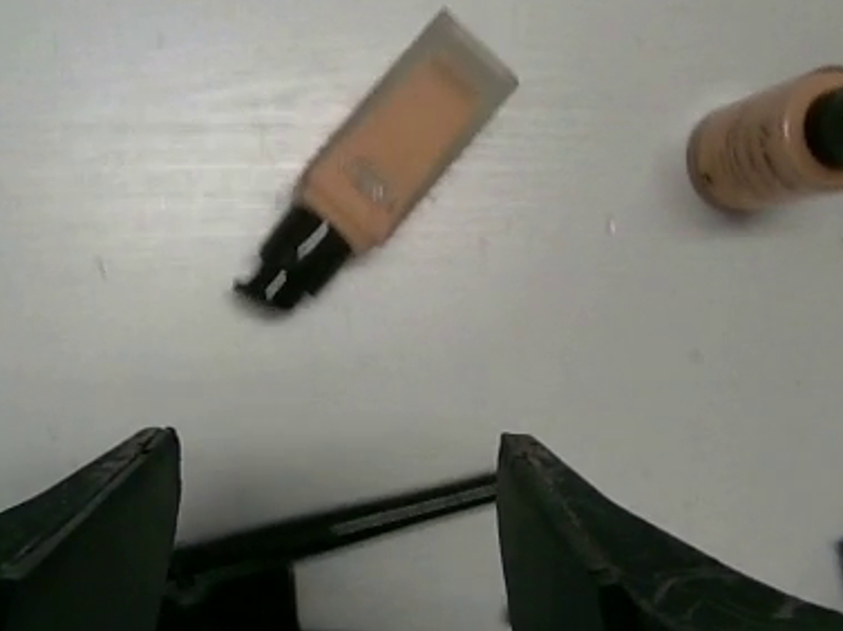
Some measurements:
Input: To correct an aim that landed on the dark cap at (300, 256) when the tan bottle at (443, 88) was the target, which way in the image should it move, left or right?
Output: right
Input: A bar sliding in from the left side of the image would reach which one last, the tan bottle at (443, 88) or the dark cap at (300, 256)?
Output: the tan bottle
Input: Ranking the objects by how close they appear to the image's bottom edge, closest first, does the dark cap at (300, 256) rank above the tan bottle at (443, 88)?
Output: yes
